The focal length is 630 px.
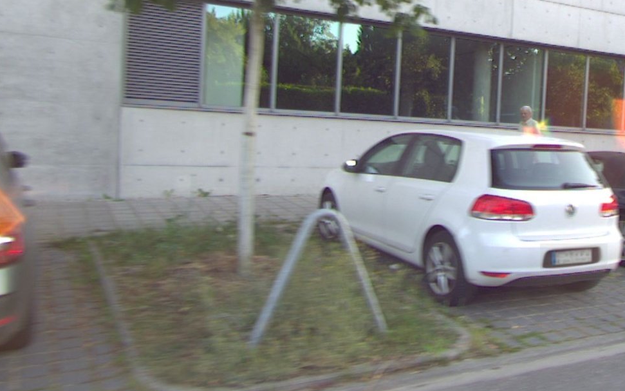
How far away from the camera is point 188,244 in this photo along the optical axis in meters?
6.93

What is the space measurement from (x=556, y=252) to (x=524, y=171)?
0.69 metres

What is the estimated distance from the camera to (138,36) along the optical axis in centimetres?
1067

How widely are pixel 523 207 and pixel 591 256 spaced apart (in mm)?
799

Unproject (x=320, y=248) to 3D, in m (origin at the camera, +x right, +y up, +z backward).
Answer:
(0.11, -0.55, -7.12)

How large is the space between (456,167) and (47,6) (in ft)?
23.5

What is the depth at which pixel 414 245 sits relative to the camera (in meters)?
5.85

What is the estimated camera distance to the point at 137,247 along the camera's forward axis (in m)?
6.85

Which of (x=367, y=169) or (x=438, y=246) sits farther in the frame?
(x=367, y=169)

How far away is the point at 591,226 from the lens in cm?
527

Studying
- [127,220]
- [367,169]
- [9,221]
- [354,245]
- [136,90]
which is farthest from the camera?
[136,90]

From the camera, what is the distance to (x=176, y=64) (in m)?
10.9

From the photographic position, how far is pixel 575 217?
510 cm

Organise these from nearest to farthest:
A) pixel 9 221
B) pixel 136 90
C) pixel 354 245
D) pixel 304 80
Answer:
1. pixel 9 221
2. pixel 354 245
3. pixel 136 90
4. pixel 304 80

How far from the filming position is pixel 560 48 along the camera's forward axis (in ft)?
44.9

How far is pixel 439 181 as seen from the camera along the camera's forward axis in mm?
5569

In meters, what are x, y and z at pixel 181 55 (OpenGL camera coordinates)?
(-2.15, 2.25, -10.95)

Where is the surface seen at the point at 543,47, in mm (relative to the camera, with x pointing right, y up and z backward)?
(5174, 3168, -13478)

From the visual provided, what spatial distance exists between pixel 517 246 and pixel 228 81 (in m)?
26.0

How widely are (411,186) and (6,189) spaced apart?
10.4ft

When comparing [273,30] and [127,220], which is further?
[273,30]

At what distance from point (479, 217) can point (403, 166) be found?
4.46ft

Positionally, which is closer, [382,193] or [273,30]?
[382,193]
